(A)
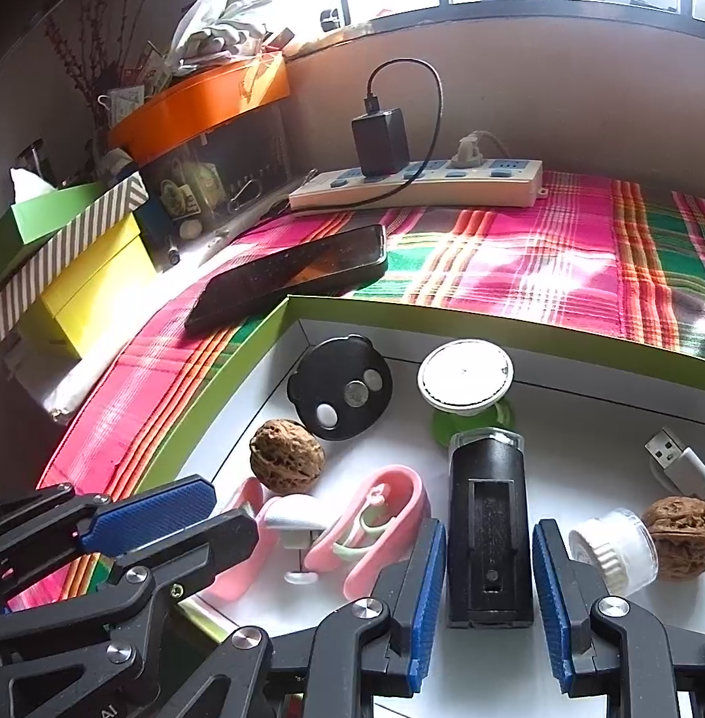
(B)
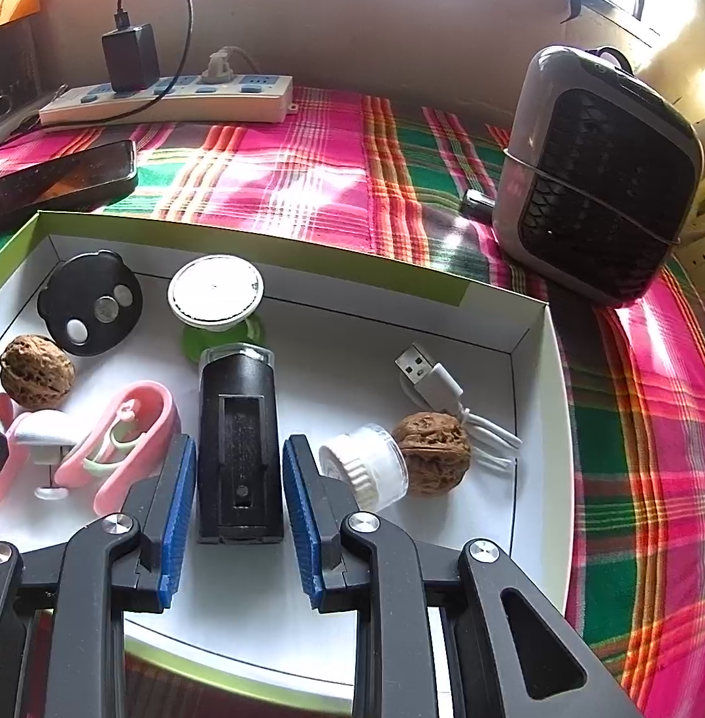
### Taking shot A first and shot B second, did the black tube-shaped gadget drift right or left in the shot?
left

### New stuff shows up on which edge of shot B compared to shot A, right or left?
right

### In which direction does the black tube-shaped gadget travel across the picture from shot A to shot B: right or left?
left

